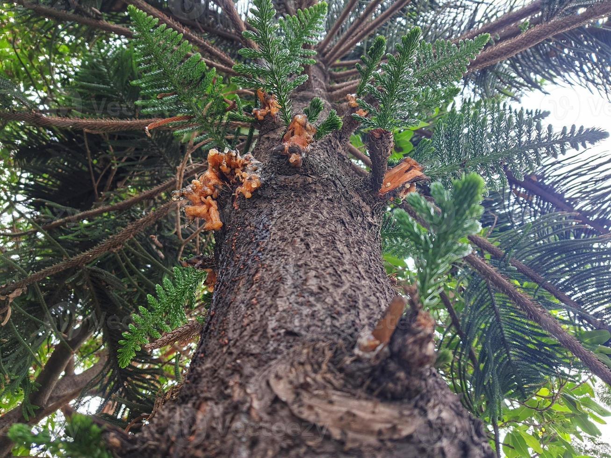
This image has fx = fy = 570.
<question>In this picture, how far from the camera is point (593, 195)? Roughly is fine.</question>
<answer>Close to 867 mm.</answer>
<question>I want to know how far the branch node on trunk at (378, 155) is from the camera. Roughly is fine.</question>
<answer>Depth: 626 mm.</answer>
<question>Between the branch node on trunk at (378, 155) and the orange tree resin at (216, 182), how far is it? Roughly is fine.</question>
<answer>About 183 mm.</answer>
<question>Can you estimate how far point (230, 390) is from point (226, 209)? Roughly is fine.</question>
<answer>About 253 mm, straight-line.</answer>
